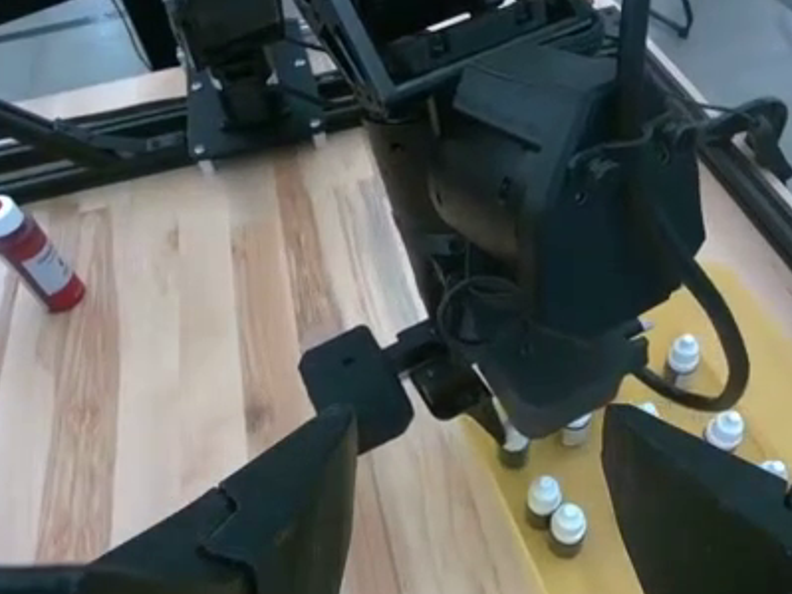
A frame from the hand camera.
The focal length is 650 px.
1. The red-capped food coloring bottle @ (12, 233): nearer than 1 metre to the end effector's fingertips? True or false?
true
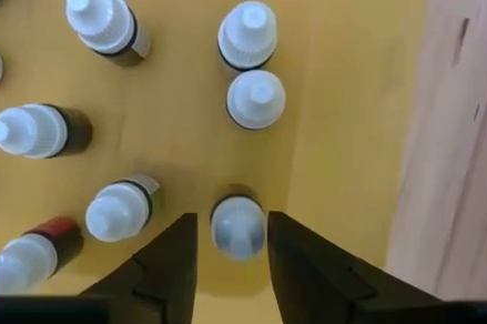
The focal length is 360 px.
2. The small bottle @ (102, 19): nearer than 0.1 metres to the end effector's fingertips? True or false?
true
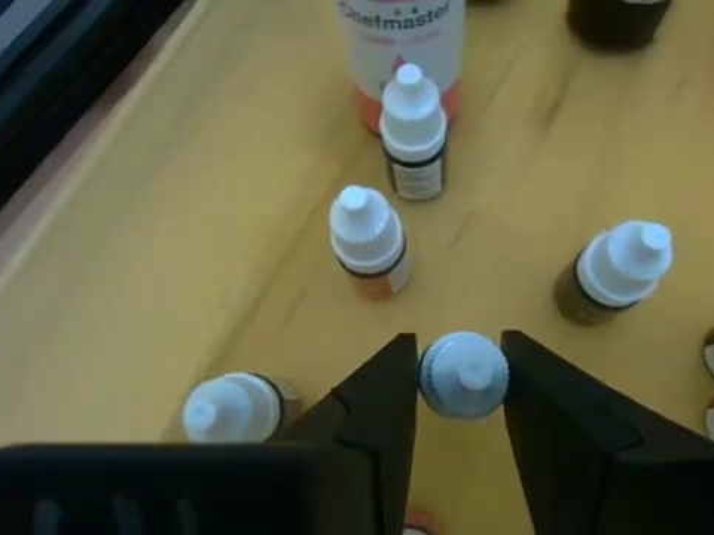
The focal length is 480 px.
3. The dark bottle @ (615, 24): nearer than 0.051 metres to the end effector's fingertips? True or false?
false
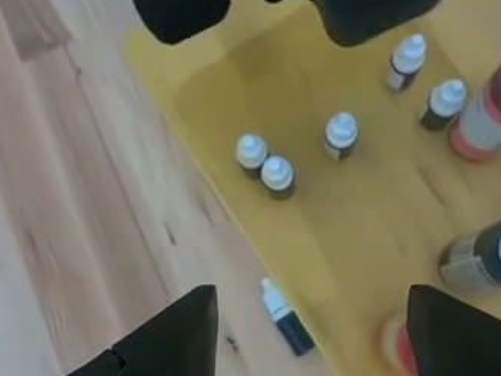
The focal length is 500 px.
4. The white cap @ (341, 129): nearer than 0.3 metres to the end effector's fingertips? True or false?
true
